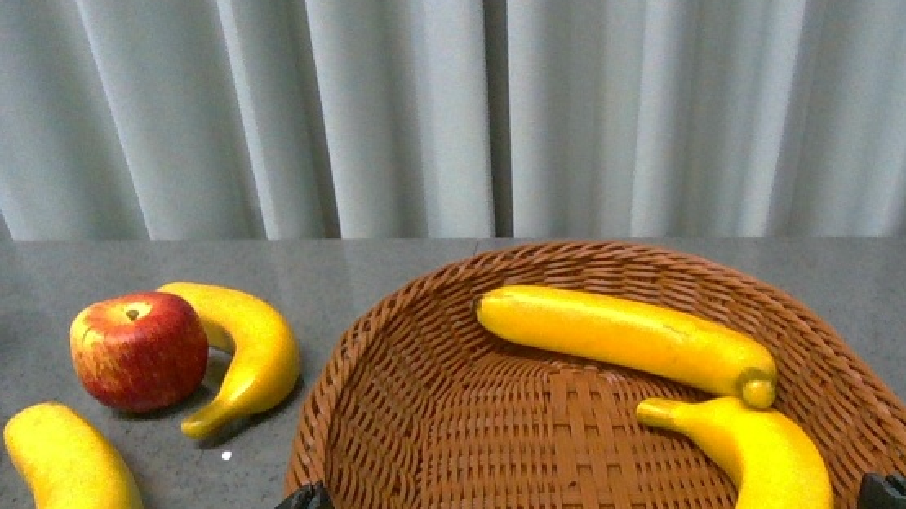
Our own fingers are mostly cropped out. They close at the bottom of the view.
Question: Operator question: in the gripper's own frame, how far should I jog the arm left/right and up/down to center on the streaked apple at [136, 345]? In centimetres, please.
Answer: left: 22.2 and down: 10.7

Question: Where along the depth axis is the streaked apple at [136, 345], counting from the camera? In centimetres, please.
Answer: 35.6

